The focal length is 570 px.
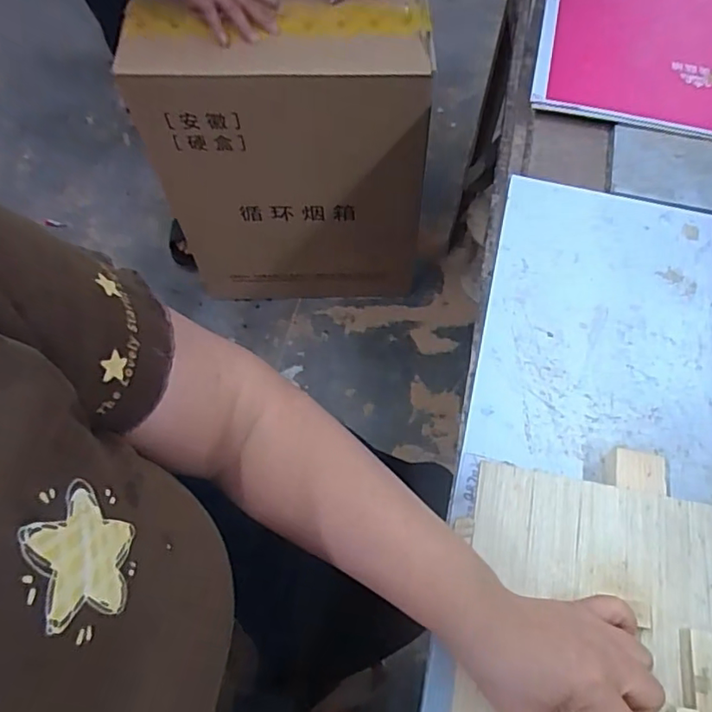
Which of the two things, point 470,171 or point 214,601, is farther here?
point 470,171

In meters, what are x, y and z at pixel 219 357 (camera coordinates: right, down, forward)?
(-0.074, 0.001, 0.315)

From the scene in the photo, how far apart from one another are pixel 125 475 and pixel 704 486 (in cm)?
40.9

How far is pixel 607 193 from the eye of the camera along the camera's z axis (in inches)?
22.08

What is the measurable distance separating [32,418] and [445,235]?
1261 mm

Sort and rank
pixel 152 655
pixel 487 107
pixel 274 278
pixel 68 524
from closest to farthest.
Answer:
1. pixel 68 524
2. pixel 152 655
3. pixel 487 107
4. pixel 274 278

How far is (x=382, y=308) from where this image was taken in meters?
1.31

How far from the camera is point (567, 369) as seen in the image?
47.2cm

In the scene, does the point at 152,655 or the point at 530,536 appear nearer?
the point at 152,655

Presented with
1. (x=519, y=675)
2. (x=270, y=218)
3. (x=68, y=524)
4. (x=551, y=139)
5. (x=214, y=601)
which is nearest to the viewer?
(x=68, y=524)

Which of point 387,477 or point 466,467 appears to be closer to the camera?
point 387,477

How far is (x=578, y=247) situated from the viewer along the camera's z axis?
52.6cm

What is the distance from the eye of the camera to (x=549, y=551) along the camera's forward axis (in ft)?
1.24

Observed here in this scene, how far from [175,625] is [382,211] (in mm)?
957

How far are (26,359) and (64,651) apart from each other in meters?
0.10

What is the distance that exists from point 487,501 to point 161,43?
81.9 cm

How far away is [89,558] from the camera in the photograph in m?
0.20

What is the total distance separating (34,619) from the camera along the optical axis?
0.18m

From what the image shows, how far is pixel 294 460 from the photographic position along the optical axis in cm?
31.5

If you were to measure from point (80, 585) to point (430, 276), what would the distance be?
1.22 meters

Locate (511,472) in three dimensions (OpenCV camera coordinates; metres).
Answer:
(0.112, 0.083, 0.404)

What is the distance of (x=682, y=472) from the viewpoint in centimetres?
43.4

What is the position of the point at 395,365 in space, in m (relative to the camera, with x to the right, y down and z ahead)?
(0.087, 0.020, 1.244)
